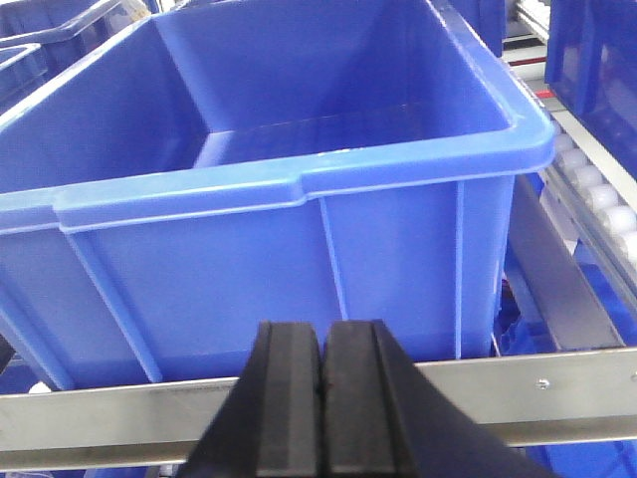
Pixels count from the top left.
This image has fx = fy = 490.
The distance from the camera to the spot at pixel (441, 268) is 276 mm.
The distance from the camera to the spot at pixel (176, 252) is 272 mm.
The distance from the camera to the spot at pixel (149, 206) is 241 mm.
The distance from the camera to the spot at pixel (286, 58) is 655 mm.
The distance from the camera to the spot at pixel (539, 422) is 337 mm.
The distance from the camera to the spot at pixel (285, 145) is 648 mm.
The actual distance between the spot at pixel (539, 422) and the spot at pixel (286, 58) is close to 514 mm.
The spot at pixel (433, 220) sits 254 mm from the camera.
